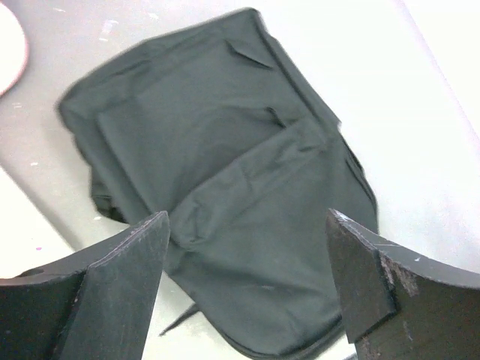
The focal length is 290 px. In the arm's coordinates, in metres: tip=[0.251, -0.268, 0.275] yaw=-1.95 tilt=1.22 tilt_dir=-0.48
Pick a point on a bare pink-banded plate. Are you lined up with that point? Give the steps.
Bare pink-banded plate: at (13, 46)
Going straight down, the gripper lands at: (201, 252)
Error right in the image ≈ -0.259 m
Error up in the image ≈ 0.260 m
Image right, in the arm's axes = (cos(yaw), sin(yaw)) = (cos(-1.95), sin(-1.95)) = (-0.370, -0.929)
Image up, in the arm's axes = (-sin(yaw), cos(yaw)) = (0.929, -0.370)
Move = error right · image right + error up · image up = -0.259 · (-0.370, -0.929) + 0.260 · (0.929, -0.370) = (0.337, 0.144) m
Goal = tip + move = (0.251, -0.268) + (0.337, 0.144) = (0.588, -0.124) m
Distance to move = √(0.337² + 0.144²) = 0.366 m
Lined up (within 0.02 m)? 0.366 ≥ 0.02, so no
